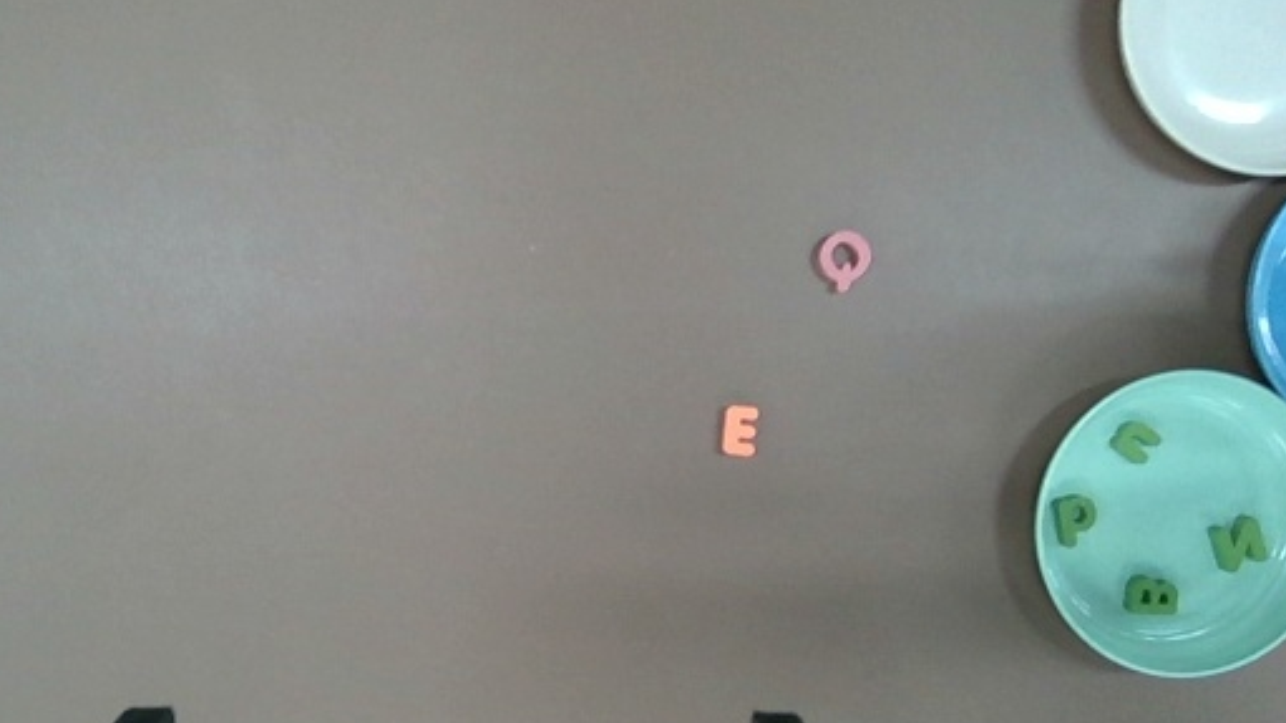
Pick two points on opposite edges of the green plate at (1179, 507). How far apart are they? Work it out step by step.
Actual size ≈ 19.8 cm
Opposite edges: (1177, 371), (1177, 676)
Size in pixels = 676 − 371 = 305 px
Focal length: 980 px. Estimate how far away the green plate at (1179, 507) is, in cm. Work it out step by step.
Distance = focal length × actual size ÷ size in pixels = 980 × 19.8 ÷ 305 = 63.6 cm
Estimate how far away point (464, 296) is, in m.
0.634
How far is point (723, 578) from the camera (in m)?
0.644
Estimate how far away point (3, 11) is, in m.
0.621
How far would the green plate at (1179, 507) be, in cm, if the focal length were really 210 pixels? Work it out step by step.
Distance = focal length × actual size ÷ size in pixels = 210 × 19.8 ÷ 305 = 13.6 cm
